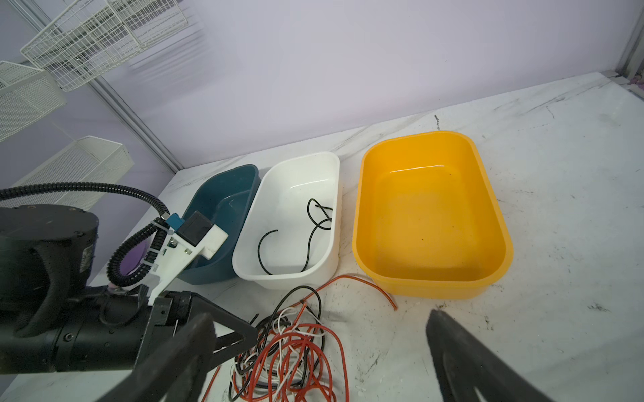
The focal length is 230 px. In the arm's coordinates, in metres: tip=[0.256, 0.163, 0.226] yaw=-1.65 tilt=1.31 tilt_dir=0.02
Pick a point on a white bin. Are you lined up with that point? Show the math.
White bin: at (305, 178)
Spot straight below the gripper: (394, 399)
Offset right in the picture ~ -0.095 m
Offset up in the picture ~ 0.342 m
Picture right, in the arm's axes = (cos(yaw), sin(yaw)) = (cos(-1.65), sin(-1.65)) = (-0.079, -0.997)
Picture up, in the arm's axes = (-sin(yaw), cos(yaw)) = (0.997, -0.079)
Move = offset right * picture right + offset up * picture up = -0.095 * (-0.079, -0.997) + 0.342 * (0.997, -0.079) = (0.348, 0.068) m
Goal = tip + move = (0.256, 0.163) + (0.348, 0.068) = (0.604, 0.231) m
Distance to move = sqrt(0.348**2 + 0.068**2) = 0.355 m
Lined up (within 0.02 m)? 0.355 >= 0.02, so no
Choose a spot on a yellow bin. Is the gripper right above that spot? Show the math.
Yellow bin: at (432, 245)
Spot straight below the gripper: (394, 399)
Offset right in the picture ~ 0.092 m
Offset up in the picture ~ 0.149 m
Picture right, in the arm's axes = (cos(yaw), sin(yaw)) = (cos(-1.65), sin(-1.65)) = (-0.079, -0.997)
Picture up, in the arm's axes = (-sin(yaw), cos(yaw)) = (0.997, -0.079)
Move = offset right * picture right + offset up * picture up = 0.092 * (-0.079, -0.997) + 0.149 * (0.997, -0.079) = (0.141, -0.103) m
Goal = tip + move = (0.256, 0.163) + (0.141, -0.103) = (0.397, 0.060) m
Distance to move = sqrt(0.141**2 + (-0.103)**2) = 0.175 m
Lined up (within 0.02 m)? 0.175 >= 0.02, so no
